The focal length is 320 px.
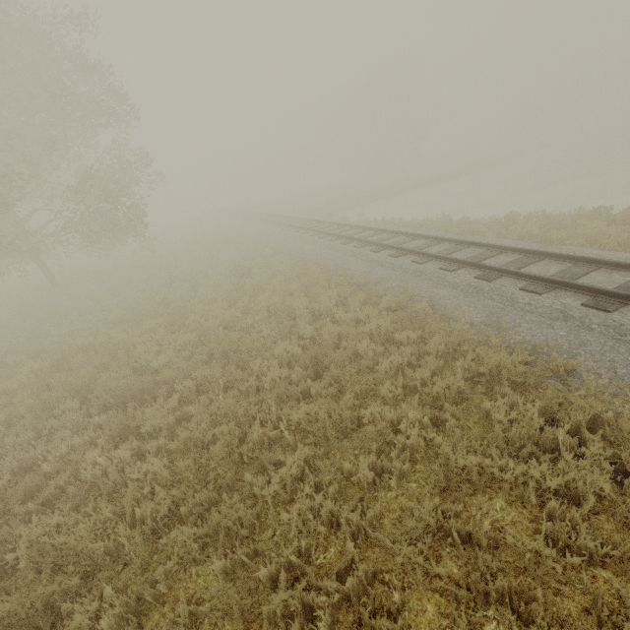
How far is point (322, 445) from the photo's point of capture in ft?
16.0

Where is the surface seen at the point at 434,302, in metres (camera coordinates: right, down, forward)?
(2.95, -0.30, 7.78)

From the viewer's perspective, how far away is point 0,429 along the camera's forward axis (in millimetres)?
6508

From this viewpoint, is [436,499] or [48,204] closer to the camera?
[436,499]

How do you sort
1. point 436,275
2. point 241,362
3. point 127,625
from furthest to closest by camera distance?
point 436,275 > point 241,362 > point 127,625

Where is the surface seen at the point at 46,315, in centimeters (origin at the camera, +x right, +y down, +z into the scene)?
(-1153, 2, 1354)

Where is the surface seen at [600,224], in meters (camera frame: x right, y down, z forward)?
(9.68, -3.05, 10.66)

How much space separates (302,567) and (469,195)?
29.3 m

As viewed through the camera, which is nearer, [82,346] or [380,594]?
[380,594]

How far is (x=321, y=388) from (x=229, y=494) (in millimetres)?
2298

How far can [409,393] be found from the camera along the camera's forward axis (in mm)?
5750

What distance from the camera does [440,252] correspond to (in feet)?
33.9

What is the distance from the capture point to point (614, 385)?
4.52 meters

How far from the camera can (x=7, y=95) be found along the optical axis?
53.0 feet

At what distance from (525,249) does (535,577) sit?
315 inches

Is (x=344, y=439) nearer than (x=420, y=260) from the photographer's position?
Yes

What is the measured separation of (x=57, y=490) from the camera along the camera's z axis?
197 inches

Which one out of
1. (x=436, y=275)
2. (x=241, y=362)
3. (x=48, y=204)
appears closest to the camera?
(x=241, y=362)
